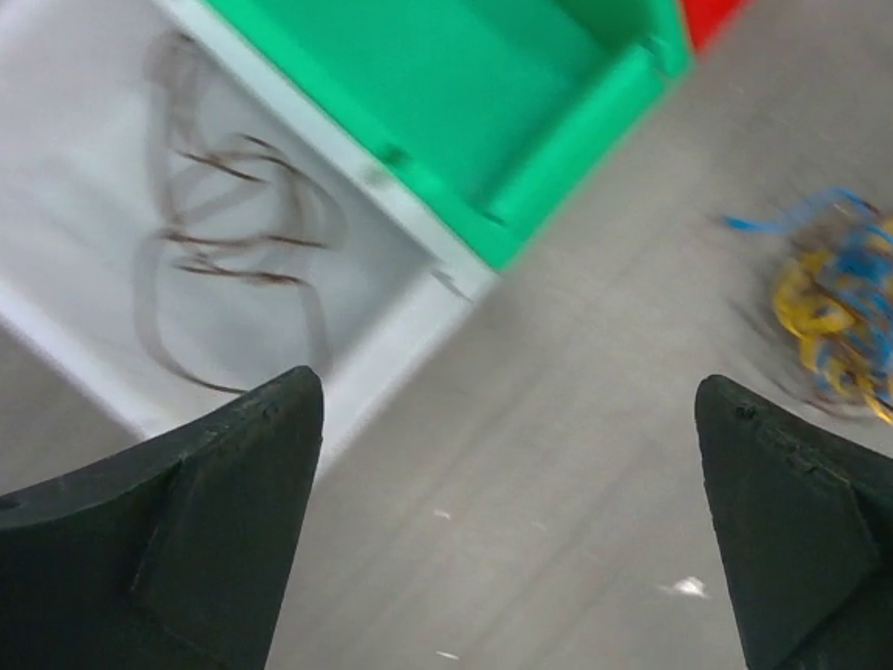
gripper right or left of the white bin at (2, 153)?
right
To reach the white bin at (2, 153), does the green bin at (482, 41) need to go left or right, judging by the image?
left
